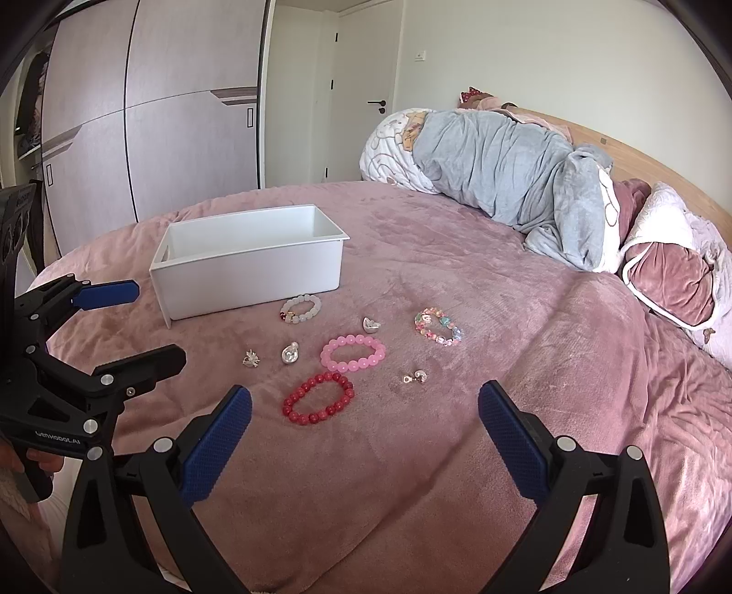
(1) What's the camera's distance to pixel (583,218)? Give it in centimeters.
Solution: 56.2 cm.
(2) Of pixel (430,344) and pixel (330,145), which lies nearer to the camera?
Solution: Pixel (430,344).
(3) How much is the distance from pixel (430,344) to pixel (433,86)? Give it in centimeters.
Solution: 189.8 cm.
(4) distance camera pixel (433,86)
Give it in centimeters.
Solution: 143.2 cm.
